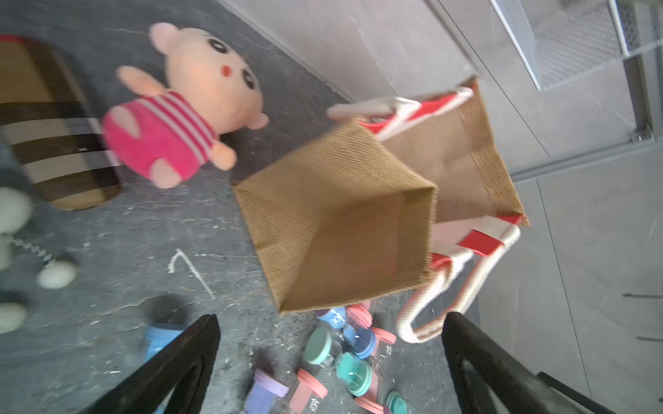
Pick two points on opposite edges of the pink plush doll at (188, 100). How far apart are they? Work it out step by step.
Actual size ≈ 16.5 cm
Endpoints: (135, 170), (230, 47)
Size in pixels = √((230 - 135)² + (170 - 47)²) = 155 px
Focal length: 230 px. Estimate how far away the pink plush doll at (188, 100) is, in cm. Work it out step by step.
Depth = focal length × actual size / size in pixels = 230 × 16.5 / 155 = 24.5 cm
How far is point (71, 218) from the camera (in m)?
0.226
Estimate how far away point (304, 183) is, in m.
0.226
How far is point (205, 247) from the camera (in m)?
0.287
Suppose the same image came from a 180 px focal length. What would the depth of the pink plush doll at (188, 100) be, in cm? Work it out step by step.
Depth = focal length × actual size / size in pixels = 180 × 16.5 / 155 = 19.2 cm
